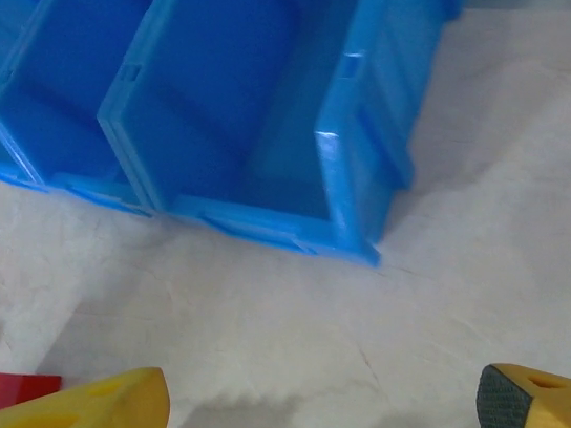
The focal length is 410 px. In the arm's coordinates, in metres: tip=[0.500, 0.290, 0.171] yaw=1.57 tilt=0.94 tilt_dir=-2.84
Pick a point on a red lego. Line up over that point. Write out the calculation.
Red lego: at (11, 389)
Going straight down, the gripper lands at: (430, 403)
Offset right in the picture ≈ -0.315 m
Offset up in the picture ≈ 0.015 m
Picture right, in the arm's axes = (cos(yaw), sin(yaw)) = (cos(1.57), sin(1.57)) = (0.001, 1.000)
Picture up, in the arm's axes = (-sin(yaw), cos(yaw)) = (-1.000, 0.001)
Move = offset right * picture right + offset up * picture up = -0.315 * (0.001, 1.000) + 0.015 * (-1.000, 0.001) = (-0.015, -0.315) m
New position = tip + move = (0.500, 0.290) + (-0.015, -0.315) = (0.485, -0.025) m
Distance to move = sqrt((-0.015)^2 + (-0.315)^2) = 0.315 m
Already lined up (within 0.02 m)? 0.315 >= 0.02, so no
